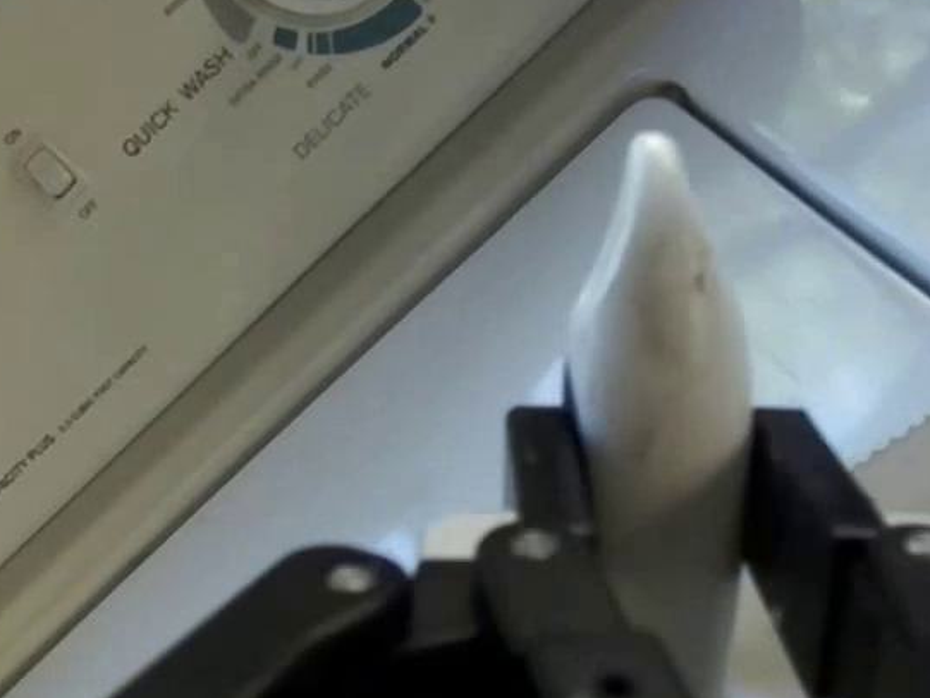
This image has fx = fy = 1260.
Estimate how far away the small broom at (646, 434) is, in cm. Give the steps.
Real size ~ 2.1 cm
Edges: (582, 437), (750, 430)
Size in the image = sqrt((750 - 582)**2 + (437 - 430)**2) = 168 px
Depth = focal length * real size / size in the image = 1260 * 2.1 / 168 = 15.8 cm
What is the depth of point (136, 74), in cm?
41.0
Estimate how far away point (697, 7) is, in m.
0.436
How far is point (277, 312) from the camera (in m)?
0.459
